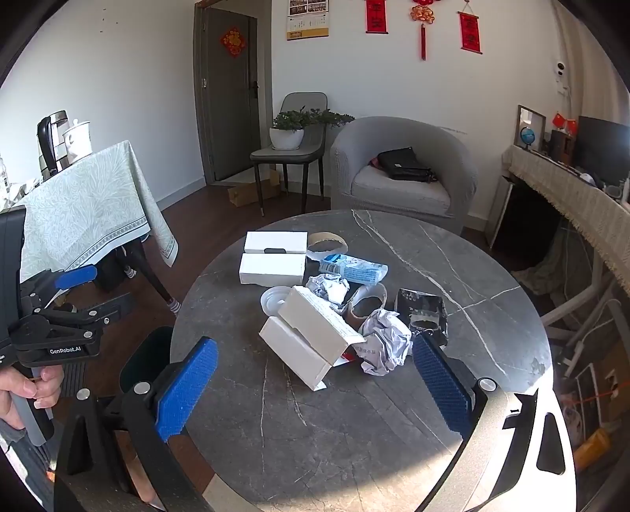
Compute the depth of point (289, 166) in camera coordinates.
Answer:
I'd estimate 1.8 m.
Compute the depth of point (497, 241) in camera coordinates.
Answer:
I'd estimate 1.2 m.
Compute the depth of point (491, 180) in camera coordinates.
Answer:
I'd estimate 1.3 m.
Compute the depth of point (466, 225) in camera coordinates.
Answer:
I'd estimate 1.5 m.
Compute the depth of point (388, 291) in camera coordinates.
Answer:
I'd estimate 0.3 m.
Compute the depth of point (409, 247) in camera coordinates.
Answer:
I'd estimate 0.4 m.
